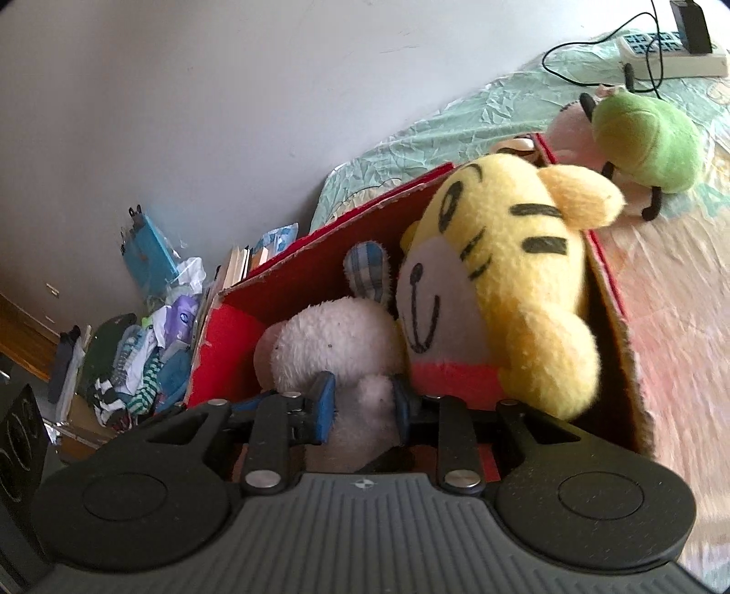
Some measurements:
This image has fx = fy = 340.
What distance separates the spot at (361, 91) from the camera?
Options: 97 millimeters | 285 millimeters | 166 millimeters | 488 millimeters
488 millimeters
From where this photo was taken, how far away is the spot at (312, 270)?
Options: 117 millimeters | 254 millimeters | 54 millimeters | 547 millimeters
254 millimeters
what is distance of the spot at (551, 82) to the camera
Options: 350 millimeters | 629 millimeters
350 millimeters
